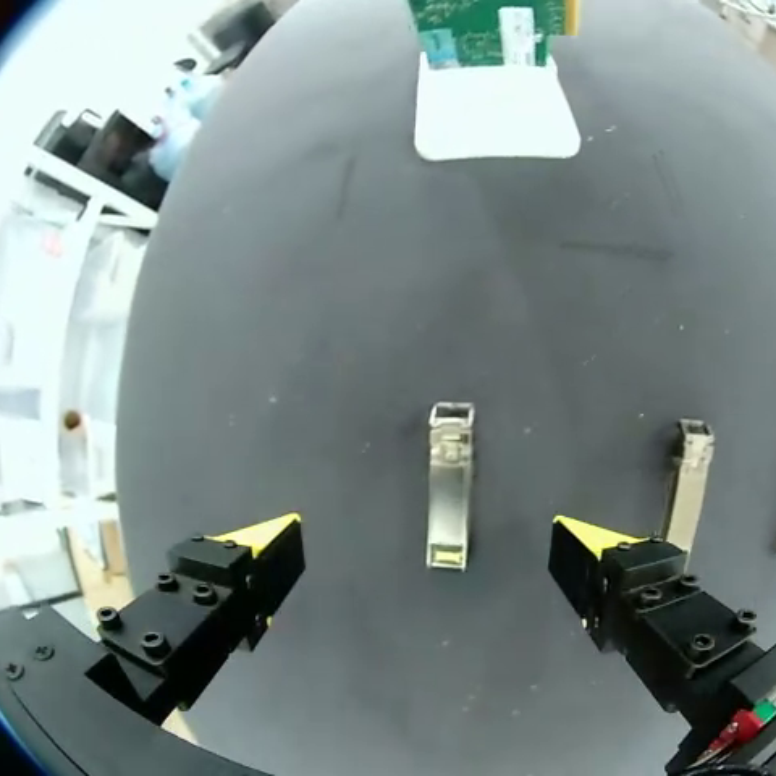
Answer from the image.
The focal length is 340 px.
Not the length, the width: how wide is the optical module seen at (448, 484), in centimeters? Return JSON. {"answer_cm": 1.5}
